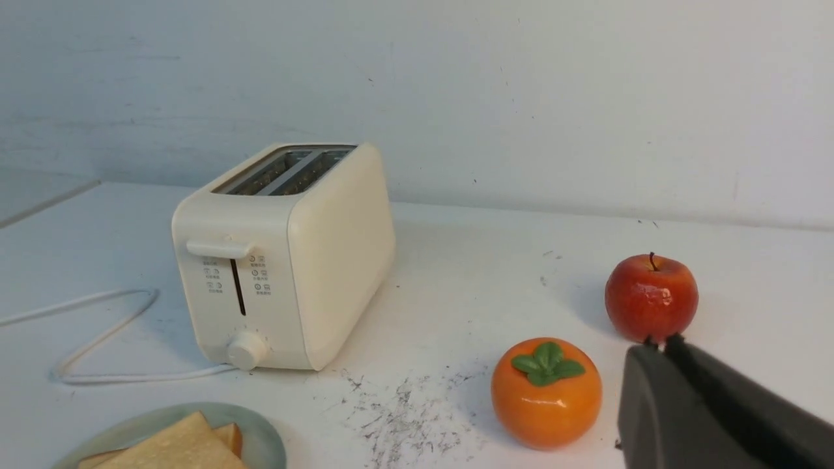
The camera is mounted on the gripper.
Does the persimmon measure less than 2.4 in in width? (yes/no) No
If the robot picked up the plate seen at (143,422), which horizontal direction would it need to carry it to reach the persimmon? right
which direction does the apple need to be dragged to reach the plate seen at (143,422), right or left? left
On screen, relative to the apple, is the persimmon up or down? down
